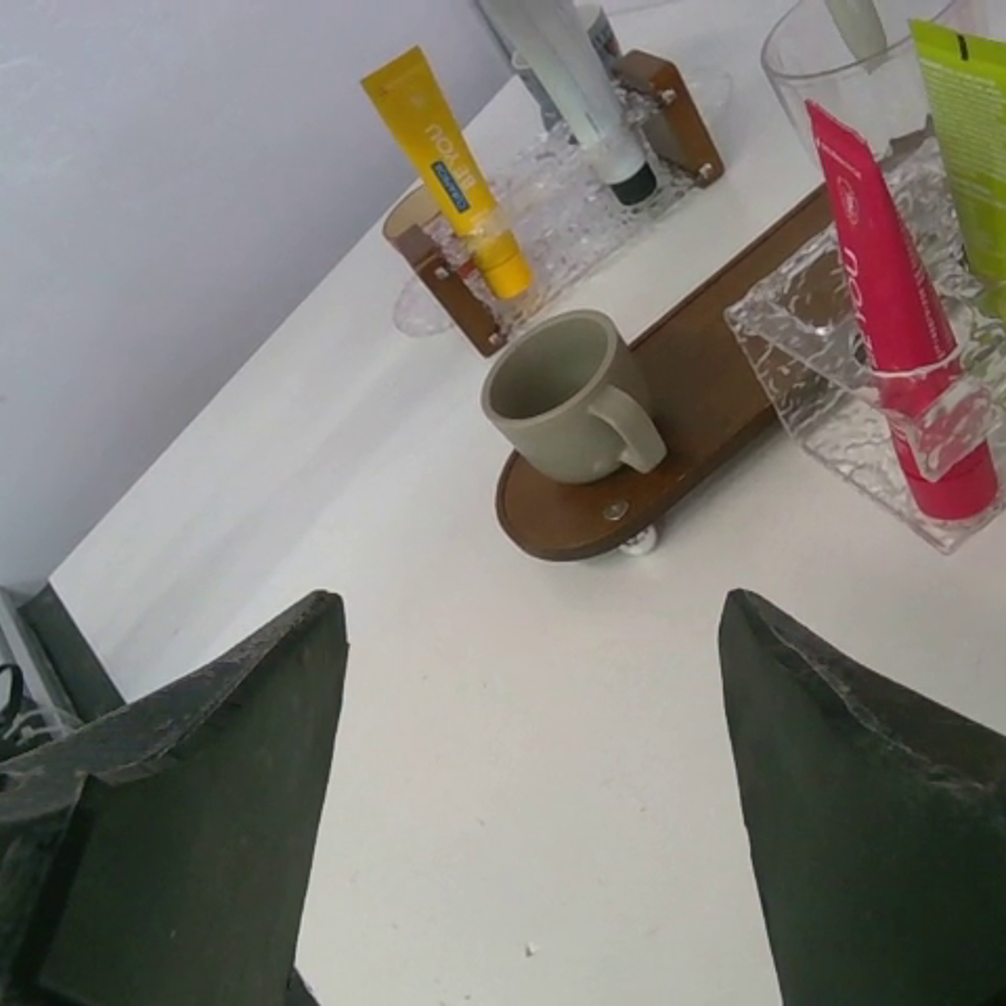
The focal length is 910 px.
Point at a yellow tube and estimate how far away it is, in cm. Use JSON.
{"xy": [455, 170], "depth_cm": 52.9}
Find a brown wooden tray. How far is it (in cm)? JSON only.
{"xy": [707, 386], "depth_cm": 40.5}
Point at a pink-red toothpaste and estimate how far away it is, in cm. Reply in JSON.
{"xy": [898, 315], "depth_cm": 26.4}
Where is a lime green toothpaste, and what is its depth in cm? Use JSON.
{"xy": [998, 189], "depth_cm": 25.8}
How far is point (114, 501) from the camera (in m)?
0.825
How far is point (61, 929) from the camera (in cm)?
6.0
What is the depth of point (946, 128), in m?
0.264
